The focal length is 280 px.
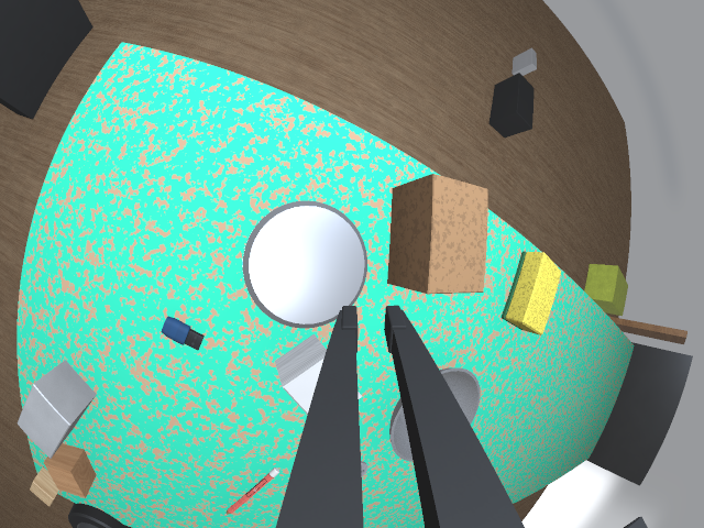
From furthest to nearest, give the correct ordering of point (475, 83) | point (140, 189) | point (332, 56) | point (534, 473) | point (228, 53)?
point (475, 83) > point (332, 56) > point (228, 53) > point (534, 473) > point (140, 189)

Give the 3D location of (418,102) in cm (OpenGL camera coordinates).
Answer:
(34.0, 82.2, -123.6)

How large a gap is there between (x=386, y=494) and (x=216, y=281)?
1.030 feet

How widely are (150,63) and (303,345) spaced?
27.5cm

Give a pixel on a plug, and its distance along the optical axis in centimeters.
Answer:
(182, 333), 17.1 centimeters

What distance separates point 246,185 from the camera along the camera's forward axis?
0.192 m

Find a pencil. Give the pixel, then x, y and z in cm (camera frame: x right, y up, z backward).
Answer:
[253, 491], at (-9.6, -22.0, -19.6)

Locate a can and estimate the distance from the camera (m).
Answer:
(305, 264), 0.176 m

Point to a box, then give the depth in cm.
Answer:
(438,235), 18.2 cm

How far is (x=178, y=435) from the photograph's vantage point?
0.178 m

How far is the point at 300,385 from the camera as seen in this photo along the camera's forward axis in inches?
6.59

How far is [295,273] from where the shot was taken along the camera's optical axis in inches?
6.86

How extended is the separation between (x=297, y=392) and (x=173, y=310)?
0.109 metres

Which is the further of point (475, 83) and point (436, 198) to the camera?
point (475, 83)

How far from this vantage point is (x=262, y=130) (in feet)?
0.630

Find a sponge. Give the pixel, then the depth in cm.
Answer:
[532, 293], 26.8 cm

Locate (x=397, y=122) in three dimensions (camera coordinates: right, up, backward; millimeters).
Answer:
(217, 671, -1199)

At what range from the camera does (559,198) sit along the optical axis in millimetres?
1754

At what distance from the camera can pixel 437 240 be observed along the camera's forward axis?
7.16 inches

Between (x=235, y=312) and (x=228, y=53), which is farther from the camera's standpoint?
(x=228, y=53)

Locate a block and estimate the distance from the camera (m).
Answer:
(301, 371), 0.171 m

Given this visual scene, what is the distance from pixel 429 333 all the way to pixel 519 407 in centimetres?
25.3

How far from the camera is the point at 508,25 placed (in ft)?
5.093
